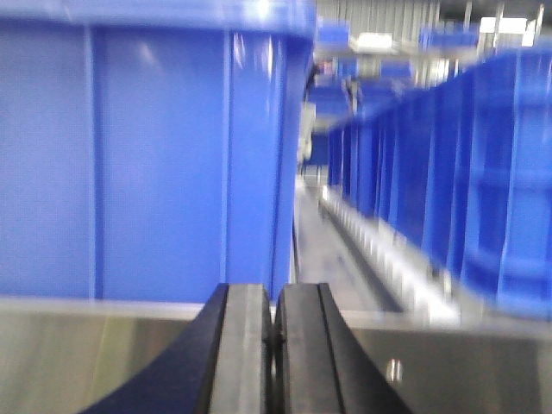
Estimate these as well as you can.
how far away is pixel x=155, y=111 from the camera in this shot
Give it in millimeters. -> Its depth is about 220 millimeters.
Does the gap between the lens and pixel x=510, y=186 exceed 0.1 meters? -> yes
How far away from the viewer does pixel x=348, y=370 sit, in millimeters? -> Pixel x=348, y=370 sits about 76 millimeters away.
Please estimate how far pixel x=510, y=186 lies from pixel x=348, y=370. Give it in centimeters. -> Looks like 23.1 centimeters.
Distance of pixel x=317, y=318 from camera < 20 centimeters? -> yes
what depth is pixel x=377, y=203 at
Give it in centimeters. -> That's 56.8 centimeters.
